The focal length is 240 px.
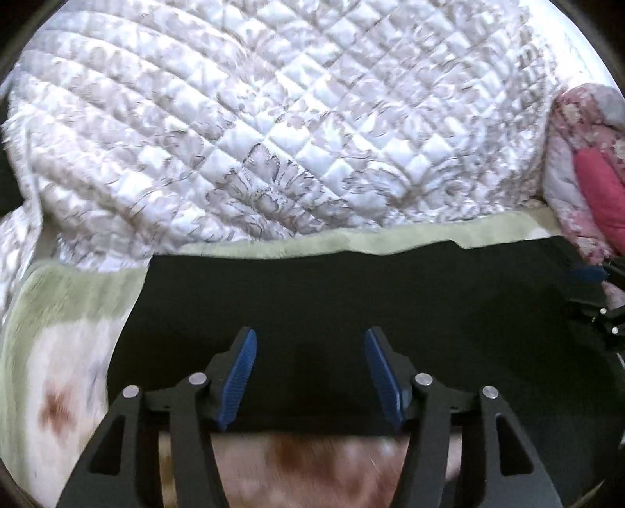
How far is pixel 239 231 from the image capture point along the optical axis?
0.251 m

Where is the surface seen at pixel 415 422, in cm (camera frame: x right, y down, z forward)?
(3.4, 4.9, 5.9)

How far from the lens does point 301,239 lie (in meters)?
0.238

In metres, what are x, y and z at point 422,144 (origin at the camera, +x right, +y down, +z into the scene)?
(0.129, -0.140, 0.224)

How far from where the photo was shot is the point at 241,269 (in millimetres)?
197

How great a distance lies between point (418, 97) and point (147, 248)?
0.360m

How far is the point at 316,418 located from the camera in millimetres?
129

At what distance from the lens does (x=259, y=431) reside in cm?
13.0

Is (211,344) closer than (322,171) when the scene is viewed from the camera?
Yes

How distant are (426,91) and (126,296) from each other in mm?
384

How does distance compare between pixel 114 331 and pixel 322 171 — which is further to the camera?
pixel 322 171

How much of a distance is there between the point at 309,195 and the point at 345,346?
0.512 feet

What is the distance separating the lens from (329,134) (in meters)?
0.211

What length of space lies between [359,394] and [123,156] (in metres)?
0.290

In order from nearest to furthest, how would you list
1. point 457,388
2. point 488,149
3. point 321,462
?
point 321,462 < point 457,388 < point 488,149

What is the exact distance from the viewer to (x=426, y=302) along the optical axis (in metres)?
0.169

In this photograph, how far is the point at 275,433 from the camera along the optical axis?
132mm

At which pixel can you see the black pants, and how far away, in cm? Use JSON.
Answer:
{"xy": [352, 297], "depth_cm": 17.6}
